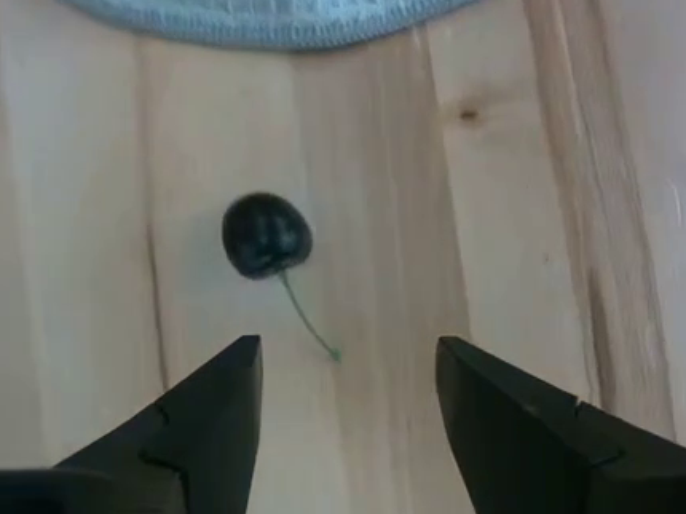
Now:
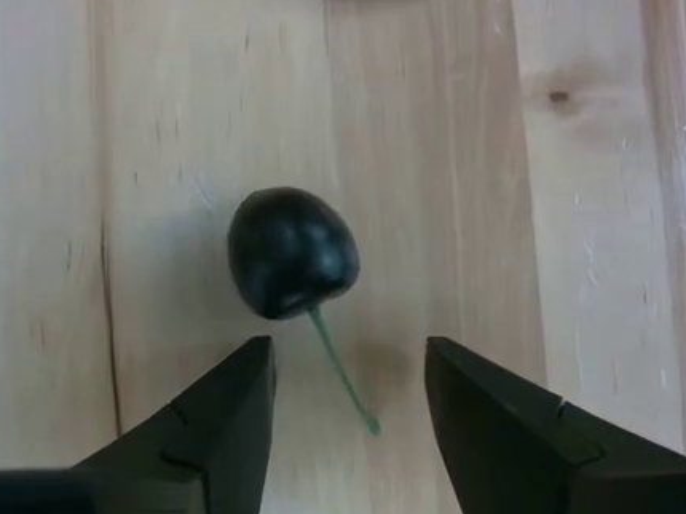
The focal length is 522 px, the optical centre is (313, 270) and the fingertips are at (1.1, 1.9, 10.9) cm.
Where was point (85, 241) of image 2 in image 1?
[137, 238]
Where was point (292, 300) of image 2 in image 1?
[262, 262]
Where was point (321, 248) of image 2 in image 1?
[282, 230]
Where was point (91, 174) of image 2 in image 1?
[140, 194]
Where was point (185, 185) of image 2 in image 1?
[201, 199]
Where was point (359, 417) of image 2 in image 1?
[324, 351]
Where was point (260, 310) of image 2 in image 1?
[243, 272]
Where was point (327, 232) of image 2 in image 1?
[288, 220]
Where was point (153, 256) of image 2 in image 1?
[181, 246]
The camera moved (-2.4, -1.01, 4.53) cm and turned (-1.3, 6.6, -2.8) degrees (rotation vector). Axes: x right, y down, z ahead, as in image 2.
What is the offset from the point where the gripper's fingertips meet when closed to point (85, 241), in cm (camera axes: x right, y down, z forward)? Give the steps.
Same point in image 1: (137, 238)
Lens distortion: small
Without the rotation = (137, 238) rotated by (1.3, -6.6, 2.8) degrees = (69, 214)
Shift in y = 214 - 241 = -27 px
Pixels from centre = 214 - 270 = -56 px
Depth = (focal length × move down - pixels from centre × move ahead) / shift = (522 × (-1.01) - (-56) × 4.53) / (-27) = (-527.22 - (-253.68)) / (-27) = -273.54 / (-27) = 10.1 cm
Right of the camera = (x - centre x) × depth / focal length = (85 - 313) × 10.1 / 522 = -4.4 cm
Down from the camera = (y - centre y) × depth / focal length = (241 - 270) × 10.1 / 522 = -0.6 cm
From the fingertips = (right, down, depth) - fingertips = (-4.4, -0.6, 10.1) - (1.1, 1.9, 10.9) = (-5.5, -2.5, -0.8) cm
Between the fingers? no
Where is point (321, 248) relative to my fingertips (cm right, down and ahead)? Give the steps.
Same point in image 1: (282, 230)
Lens distortion: small
Without the rotation = (282, 230) rotated by (1.3, -6.6, 2.8) degrees = (223, 214)
Shift in x = 223 - 321 = -98 px
Pixels from centre = 223 - 313 = -90 px
Depth = (focal length × move right - pixels from centre × move ahead) / shift = (522 × (-2.4) - (-90) × 4.53) / (-98) = (-1252.8 - (-407.7)) / (-98) = -845.1 / (-98) = 8.6 cm
Right of the camera = (x - centre x) × depth / focal length = (321 - 313) × 8.6 / 522 = 0.1 cm
Down from the camera = (y - centre y) × depth / focal length = (248 - 270) × 8.6 / 522 = -0.4 cm
From the fingertips = (right, down, depth) - fingertips = (0.1, -0.4, 8.6) - (1.1, 1.9, 10.9) = (-1.0, -2.3, -2.3) cm
Between the fingers? no
